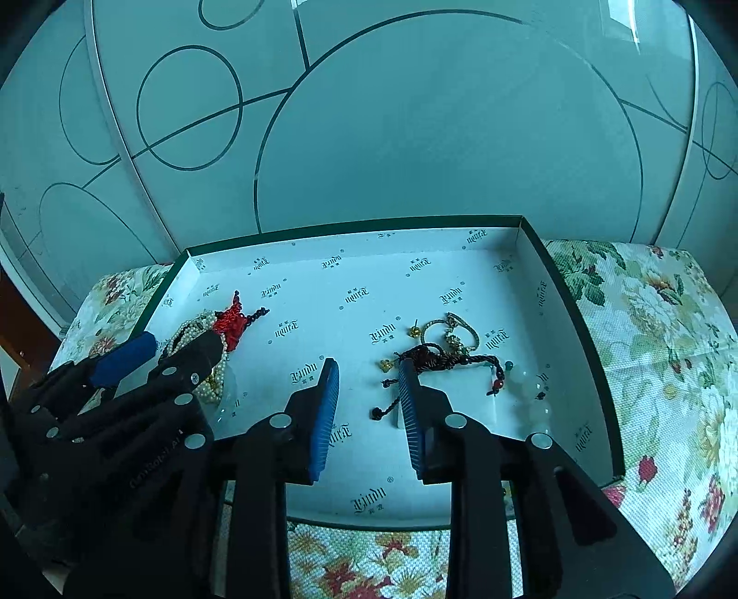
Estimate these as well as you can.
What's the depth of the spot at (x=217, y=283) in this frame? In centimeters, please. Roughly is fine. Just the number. 26
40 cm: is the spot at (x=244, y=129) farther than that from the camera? no
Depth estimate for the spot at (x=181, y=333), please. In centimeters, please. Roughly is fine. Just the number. 20
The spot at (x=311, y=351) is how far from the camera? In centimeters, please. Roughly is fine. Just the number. 19
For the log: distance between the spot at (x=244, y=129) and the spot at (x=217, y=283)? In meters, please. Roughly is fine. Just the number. 0.16
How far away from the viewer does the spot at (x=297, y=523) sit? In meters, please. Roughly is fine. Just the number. 0.11
